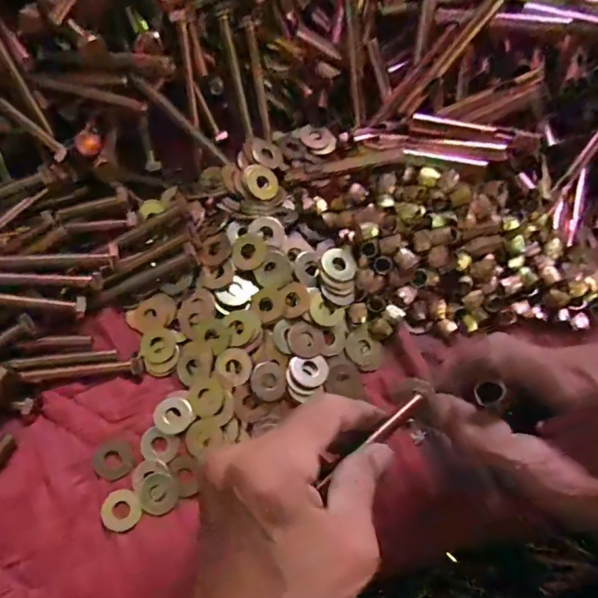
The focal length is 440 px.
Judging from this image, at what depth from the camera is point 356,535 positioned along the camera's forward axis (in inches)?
6.64

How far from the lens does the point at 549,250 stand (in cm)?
33.0

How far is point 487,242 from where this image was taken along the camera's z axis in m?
0.323

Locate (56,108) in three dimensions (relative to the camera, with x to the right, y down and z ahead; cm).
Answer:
(-16.5, -12.6, 31.0)

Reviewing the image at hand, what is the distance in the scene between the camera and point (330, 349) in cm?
29.6

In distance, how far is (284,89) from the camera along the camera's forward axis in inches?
14.75

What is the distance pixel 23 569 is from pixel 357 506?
21.3 centimetres

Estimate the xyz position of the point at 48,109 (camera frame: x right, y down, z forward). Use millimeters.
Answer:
(-170, -125, 307)

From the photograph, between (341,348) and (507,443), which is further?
(341,348)

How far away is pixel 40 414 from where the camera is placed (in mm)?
263

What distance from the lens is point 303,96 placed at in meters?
0.377

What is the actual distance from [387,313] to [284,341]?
7.4 centimetres

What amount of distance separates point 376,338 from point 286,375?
0.069 metres

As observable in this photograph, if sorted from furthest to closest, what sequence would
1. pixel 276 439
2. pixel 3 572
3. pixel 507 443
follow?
pixel 3 572
pixel 507 443
pixel 276 439

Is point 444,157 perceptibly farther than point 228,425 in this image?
Yes

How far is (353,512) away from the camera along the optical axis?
178mm

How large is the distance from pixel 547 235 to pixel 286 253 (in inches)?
7.25

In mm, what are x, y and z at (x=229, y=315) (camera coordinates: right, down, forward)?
(-47, 13, 292)

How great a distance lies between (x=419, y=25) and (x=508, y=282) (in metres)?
0.193

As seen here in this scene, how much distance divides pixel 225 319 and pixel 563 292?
0.231m

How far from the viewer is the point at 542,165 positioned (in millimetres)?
349

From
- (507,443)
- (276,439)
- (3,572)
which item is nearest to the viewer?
(276,439)
